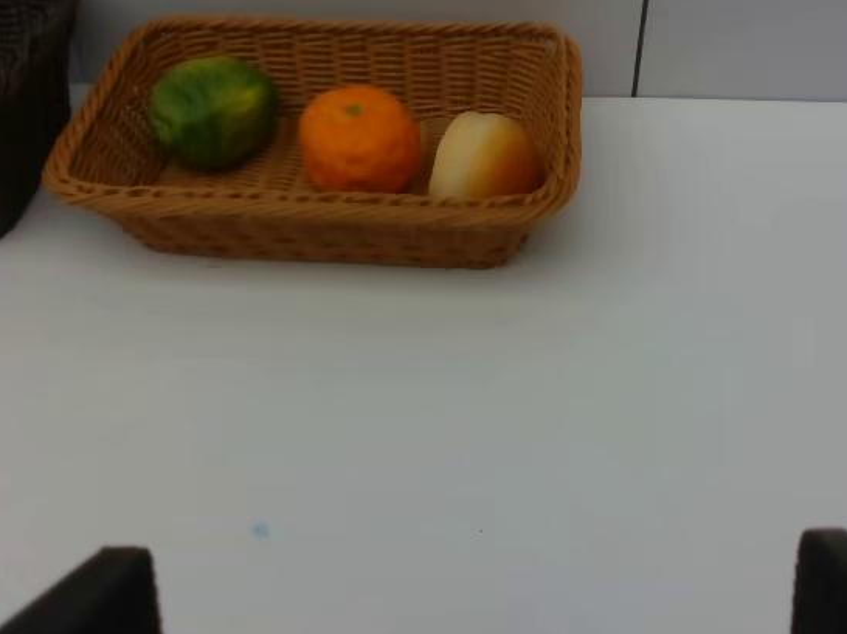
Question: What is the length of the tan basket at its widest or tallest, whichever is longer?
Answer: 11.7 in

Question: What depth does the camera see the green fruit at?
Answer: 22.2 in

